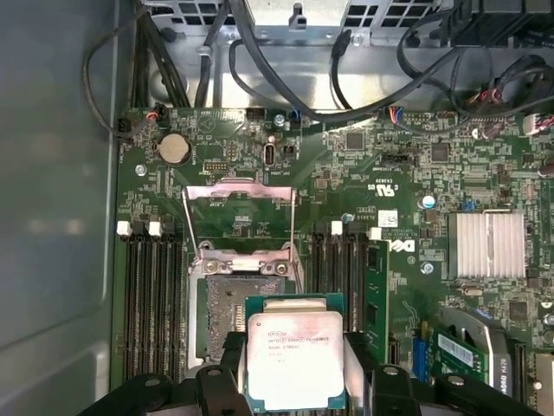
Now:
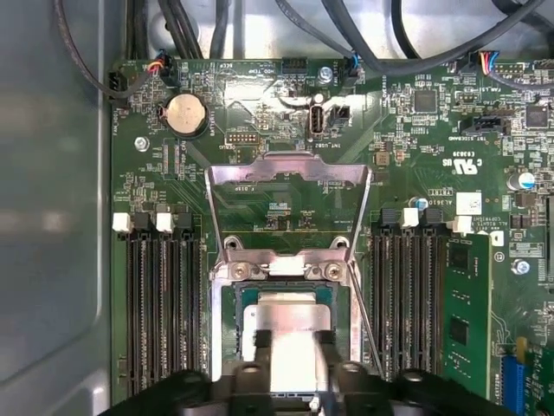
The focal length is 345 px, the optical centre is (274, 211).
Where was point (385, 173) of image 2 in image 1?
[323, 195]
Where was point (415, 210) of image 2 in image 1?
[340, 222]
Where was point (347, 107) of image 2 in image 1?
[293, 146]
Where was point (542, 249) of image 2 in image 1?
[444, 254]
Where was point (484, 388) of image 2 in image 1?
[384, 355]
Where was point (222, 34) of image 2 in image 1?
[205, 86]
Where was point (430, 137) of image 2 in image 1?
[358, 168]
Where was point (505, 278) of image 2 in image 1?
[416, 277]
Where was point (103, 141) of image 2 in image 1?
[112, 168]
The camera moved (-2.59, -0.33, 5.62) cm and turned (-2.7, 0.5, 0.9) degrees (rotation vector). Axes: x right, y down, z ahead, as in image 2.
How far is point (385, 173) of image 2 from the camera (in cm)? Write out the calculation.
Same point in image 1: (323, 195)
Lens distortion: small
With the camera's turn undone = (323, 195) rotated by (2.7, -0.5, -0.9) degrees = (320, 178)
Disparity in x = 320 − 385 = -65 px
Pixels from centre = 320 − 274 = 46 px
Depth = (focal length × move right − pixels from centre × move ahead) / disparity = (345 × (-2.59) − 46 × 5.62) / (-65) = (-893.55 − 258.52) / (-65) = -1152.07 / (-65) = 17.7 cm
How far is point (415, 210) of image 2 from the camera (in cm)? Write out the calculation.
Same point in image 1: (340, 222)
Lens distortion: small
With the camera's turn undone = (340, 222) rotated by (2.7, -0.5, -0.9) degrees = (337, 205)
Disparity in x = 337 − 415 = -78 px
Pixels from centre = 337 − 274 = 63 px
Depth = (focal length × move right − pixels from centre × move ahead) / disparity = (345 × (-2.59) − 63 × 5.62) / (-78) = (-893.55 − 354.06) / (-78) = -1247.61 / (-78) = 16.0 cm
